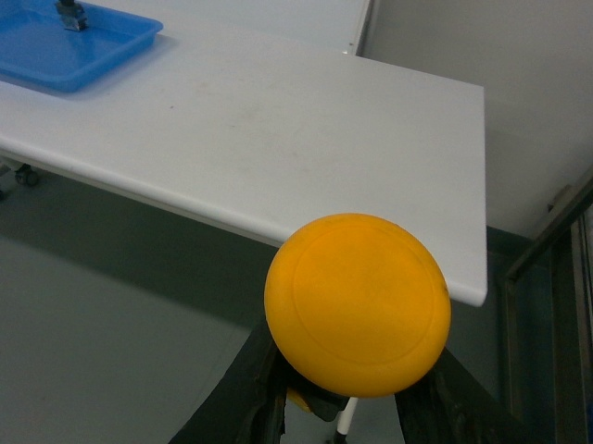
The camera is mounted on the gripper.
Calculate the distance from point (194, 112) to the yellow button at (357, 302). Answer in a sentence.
The segment joining point (194, 112) and the yellow button at (357, 302) has a length of 53.2 cm.
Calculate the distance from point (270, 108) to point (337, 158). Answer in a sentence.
The segment joining point (270, 108) and point (337, 158) has a length of 14.7 cm.
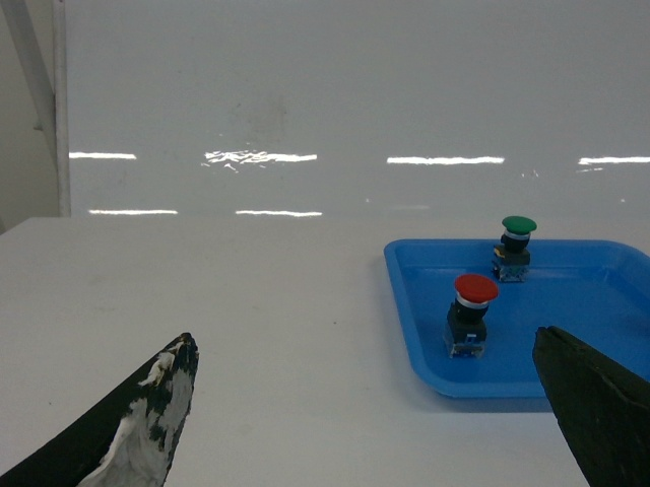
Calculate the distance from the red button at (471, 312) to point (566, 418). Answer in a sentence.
The segment joining the red button at (471, 312) and point (566, 418) has a length of 28.0 cm.
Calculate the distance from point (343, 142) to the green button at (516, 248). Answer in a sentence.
The segment joining point (343, 142) and the green button at (516, 248) has a length of 33.0 cm.
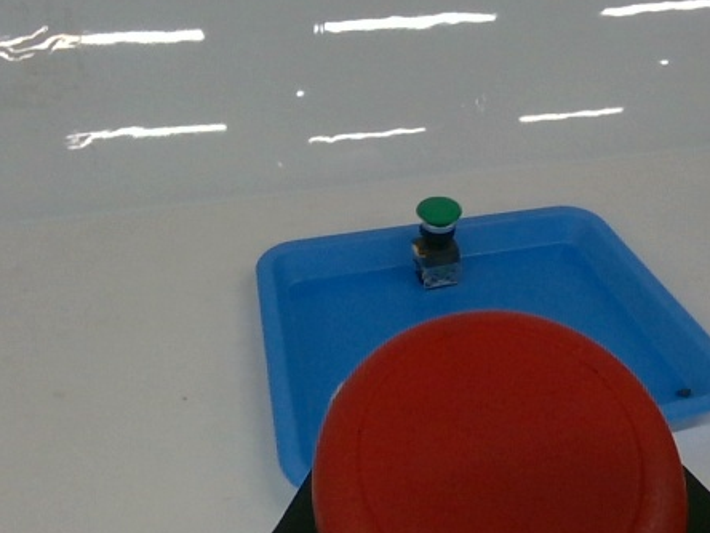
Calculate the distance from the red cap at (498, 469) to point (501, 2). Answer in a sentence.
The segment joining the red cap at (498, 469) and point (501, 2) has a length of 73.6 cm.
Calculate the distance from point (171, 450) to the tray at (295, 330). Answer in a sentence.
The segment joining point (171, 450) and the tray at (295, 330) has a length of 13.2 cm.
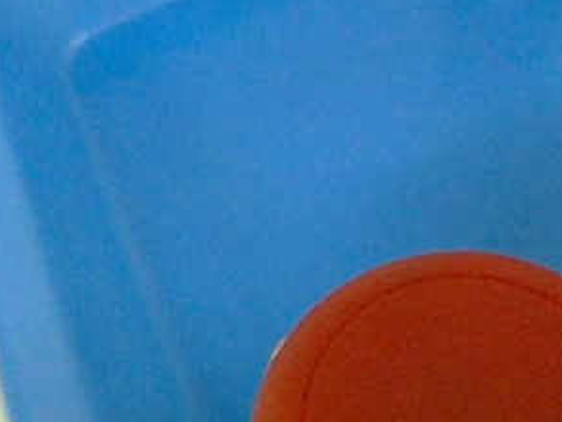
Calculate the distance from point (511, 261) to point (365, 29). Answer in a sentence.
The segment joining point (511, 261) and point (365, 29) has a length of 13.6 cm.
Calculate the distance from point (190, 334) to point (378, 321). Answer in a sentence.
The segment joining point (190, 334) and point (378, 321) has a length of 10.2 cm.
